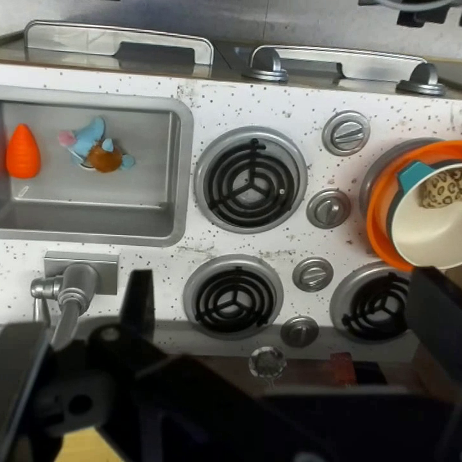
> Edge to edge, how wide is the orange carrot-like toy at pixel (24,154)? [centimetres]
Approximately 4.3 centimetres.
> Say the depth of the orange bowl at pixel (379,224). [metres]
Approximately 0.529 metres.
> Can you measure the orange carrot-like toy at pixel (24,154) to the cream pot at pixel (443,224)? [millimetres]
Approximately 535 millimetres.
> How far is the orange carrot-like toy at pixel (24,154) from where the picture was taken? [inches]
Approximately 24.7 inches.
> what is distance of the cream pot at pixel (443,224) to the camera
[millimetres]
Approximately 557 millimetres.
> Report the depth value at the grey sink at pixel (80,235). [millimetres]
Approximately 610 millimetres.
